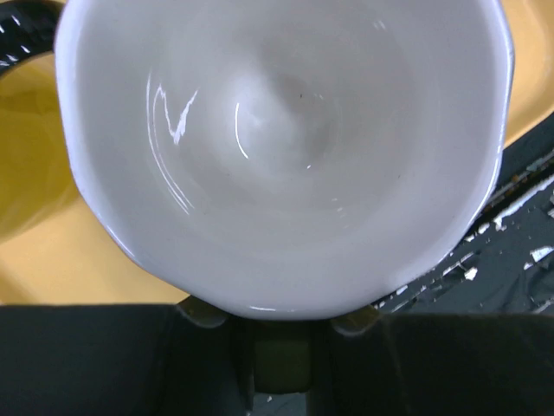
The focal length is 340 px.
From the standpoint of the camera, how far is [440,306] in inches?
7.80

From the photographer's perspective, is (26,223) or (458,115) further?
(26,223)

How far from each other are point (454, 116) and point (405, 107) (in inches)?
0.66

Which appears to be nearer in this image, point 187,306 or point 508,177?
point 187,306

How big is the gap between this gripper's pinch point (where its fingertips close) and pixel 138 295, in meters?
0.090

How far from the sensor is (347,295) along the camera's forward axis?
8.0 centimetres

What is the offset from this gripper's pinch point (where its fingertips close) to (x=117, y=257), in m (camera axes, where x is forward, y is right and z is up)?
(0.030, -0.087, -0.006)

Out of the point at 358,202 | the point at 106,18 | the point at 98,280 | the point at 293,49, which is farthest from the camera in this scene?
the point at 98,280

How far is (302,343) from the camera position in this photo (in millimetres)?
91

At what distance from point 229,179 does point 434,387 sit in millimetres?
99

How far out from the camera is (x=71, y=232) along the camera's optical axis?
174 mm

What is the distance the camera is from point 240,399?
0.266 feet

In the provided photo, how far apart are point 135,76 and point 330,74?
0.068 m

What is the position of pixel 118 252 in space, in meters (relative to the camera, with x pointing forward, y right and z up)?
(0.178, -0.087, -0.022)

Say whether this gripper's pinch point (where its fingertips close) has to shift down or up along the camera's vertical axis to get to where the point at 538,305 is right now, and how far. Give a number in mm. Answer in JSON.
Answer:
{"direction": "down", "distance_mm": 38}

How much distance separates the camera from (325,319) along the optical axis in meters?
0.071

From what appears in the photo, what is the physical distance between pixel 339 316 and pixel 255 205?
0.051 meters

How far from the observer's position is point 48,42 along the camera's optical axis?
0.306 feet

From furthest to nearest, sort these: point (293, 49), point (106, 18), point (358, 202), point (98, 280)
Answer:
1. point (98, 280)
2. point (293, 49)
3. point (358, 202)
4. point (106, 18)

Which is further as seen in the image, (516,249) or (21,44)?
(516,249)

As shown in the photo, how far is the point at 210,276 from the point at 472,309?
0.180m

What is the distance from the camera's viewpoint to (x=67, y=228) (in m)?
0.174

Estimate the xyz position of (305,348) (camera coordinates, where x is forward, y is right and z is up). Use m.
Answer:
(0.091, 0.006, -0.037)

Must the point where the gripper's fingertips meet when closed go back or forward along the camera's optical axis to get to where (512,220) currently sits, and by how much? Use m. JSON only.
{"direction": "forward", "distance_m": 0.041}

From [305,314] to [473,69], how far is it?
72mm

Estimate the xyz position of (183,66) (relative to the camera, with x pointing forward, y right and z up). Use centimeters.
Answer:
(10.7, -3.1, 4.6)

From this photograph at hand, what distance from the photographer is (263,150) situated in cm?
13.7
